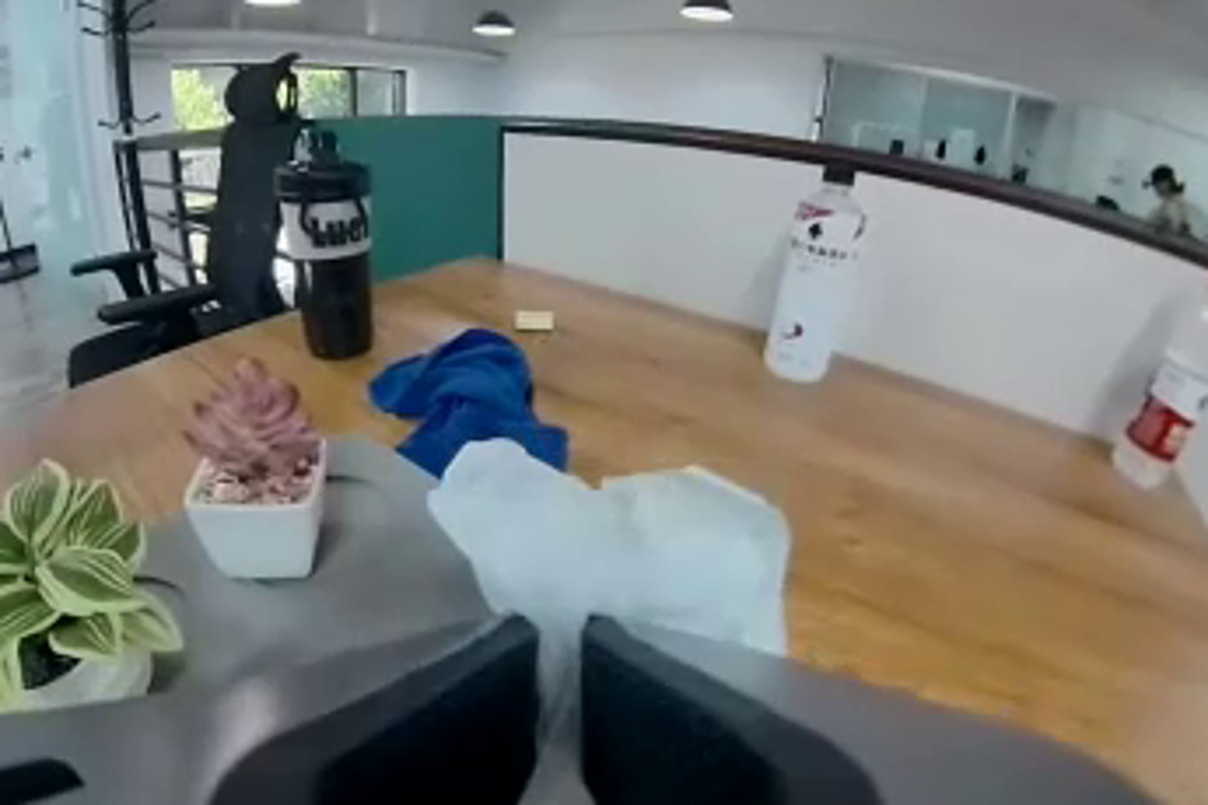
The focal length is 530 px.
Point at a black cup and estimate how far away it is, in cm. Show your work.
Position in the image: (330, 236)
Edge pixels: (284, 247), (372, 242)
Size in the image = √((372 - 284)² + (247 - 242)²) = 88 px
Physical size ≈ 7.9 cm
Depth = focal length × physical size / size in the image = 530 × 7.9 / 88 = 47.6 cm
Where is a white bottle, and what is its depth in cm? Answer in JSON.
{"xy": [824, 281], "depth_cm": 46.4}
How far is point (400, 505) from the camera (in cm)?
25.6
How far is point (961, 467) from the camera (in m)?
0.388
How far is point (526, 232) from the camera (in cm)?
80.2
